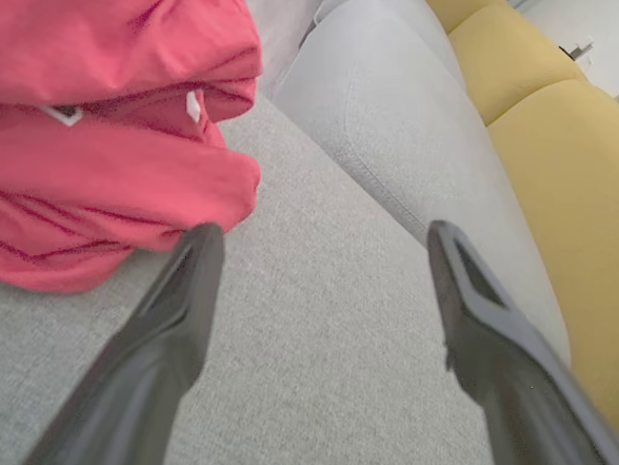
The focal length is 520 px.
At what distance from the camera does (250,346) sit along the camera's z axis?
0.781ft

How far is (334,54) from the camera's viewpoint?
935mm

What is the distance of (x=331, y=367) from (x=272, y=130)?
194mm

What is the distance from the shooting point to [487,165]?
1.076 metres

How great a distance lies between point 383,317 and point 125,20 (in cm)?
23.4

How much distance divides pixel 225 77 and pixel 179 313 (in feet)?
0.479

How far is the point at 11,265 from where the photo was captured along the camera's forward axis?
0.573ft

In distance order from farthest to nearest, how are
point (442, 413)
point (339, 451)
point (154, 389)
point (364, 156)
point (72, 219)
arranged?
point (364, 156) → point (442, 413) → point (339, 451) → point (72, 219) → point (154, 389)

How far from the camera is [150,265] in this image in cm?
22.3

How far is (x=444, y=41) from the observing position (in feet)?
6.760

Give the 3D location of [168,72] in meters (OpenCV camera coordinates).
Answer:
(-0.050, -0.057, 0.179)

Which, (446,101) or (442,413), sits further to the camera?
(446,101)

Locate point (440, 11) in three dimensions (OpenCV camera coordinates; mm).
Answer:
(692, -1169, 2622)

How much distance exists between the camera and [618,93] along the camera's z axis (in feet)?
5.844

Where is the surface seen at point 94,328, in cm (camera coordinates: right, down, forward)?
(-7.8, 3.5, 19.1)

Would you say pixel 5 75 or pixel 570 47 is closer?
pixel 5 75

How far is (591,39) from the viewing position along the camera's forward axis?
2.171 metres

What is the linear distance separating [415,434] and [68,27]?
0.254 metres

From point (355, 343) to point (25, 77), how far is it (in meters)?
0.212

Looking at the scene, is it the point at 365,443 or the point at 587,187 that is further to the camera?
the point at 587,187

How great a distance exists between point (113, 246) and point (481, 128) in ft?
4.286

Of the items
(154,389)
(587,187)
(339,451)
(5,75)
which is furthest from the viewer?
(587,187)

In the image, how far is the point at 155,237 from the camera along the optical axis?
199 millimetres
